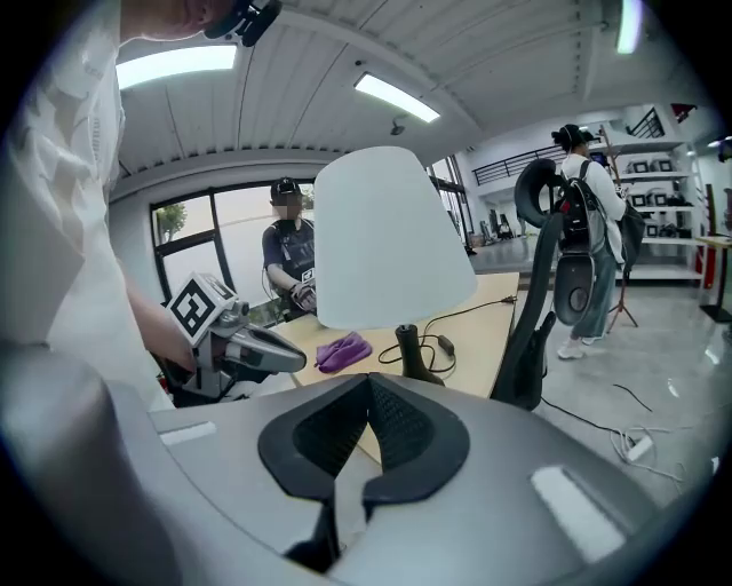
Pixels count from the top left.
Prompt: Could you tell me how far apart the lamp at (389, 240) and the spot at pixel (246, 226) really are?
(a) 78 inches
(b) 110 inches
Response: (b) 110 inches

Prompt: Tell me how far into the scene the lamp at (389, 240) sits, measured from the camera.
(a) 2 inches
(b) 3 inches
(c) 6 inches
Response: (c) 6 inches

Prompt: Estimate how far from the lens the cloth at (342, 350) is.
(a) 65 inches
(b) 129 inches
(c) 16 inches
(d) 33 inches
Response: (c) 16 inches

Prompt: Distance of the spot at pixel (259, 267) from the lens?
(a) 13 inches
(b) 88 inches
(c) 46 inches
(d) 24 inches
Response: (b) 88 inches

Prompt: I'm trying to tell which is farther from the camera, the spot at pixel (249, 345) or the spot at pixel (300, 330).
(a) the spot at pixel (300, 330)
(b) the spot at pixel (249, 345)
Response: (a) the spot at pixel (300, 330)

